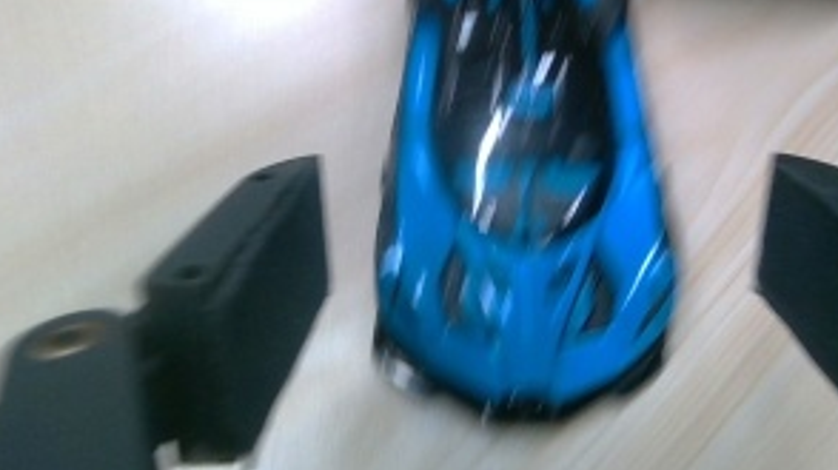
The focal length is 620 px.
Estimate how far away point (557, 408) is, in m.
0.13
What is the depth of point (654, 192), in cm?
14.4
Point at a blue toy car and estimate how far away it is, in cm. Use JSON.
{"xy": [525, 260], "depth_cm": 13.4}
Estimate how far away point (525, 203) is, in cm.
14.0
